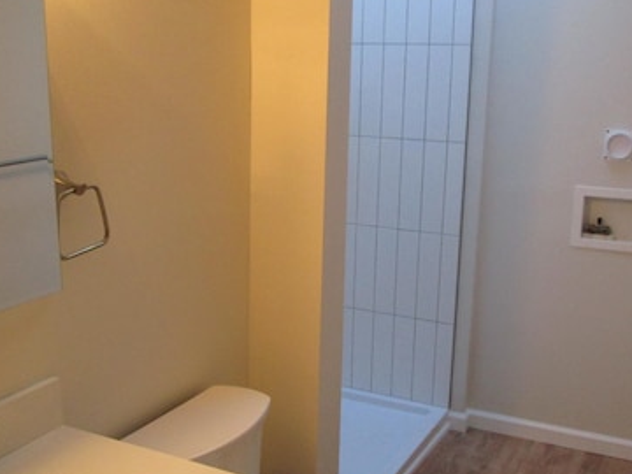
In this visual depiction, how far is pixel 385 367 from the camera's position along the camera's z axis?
3.49 meters

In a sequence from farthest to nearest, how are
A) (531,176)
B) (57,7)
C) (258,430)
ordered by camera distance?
(531,176), (258,430), (57,7)

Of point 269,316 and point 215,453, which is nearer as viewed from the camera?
point 215,453

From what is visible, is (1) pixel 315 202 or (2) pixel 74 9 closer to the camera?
(2) pixel 74 9

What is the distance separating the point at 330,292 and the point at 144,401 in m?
0.58

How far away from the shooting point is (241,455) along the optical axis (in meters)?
1.83

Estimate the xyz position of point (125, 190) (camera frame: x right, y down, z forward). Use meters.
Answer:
(-0.41, -0.10, 1.70)

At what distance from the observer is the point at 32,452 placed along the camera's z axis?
58.8 inches

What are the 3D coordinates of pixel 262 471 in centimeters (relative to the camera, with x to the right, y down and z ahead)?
(-16, 69, 228)

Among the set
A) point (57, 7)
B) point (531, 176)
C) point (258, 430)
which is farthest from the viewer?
point (531, 176)

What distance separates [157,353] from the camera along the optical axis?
187cm

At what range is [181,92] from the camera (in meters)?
1.83

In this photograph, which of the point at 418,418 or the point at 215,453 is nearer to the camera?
the point at 215,453

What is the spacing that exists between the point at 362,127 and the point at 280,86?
130cm

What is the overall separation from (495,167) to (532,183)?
0.16 m

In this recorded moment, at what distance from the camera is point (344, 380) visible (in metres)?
3.60

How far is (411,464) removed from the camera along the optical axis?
305 centimetres

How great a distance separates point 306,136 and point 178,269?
1.56 ft

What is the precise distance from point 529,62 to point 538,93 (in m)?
0.13

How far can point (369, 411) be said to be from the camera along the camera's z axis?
345 centimetres

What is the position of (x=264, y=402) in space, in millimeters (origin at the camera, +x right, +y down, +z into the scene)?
(-130, 417, 1961)

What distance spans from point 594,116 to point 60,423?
2.24m

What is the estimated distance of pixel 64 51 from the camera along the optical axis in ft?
4.91
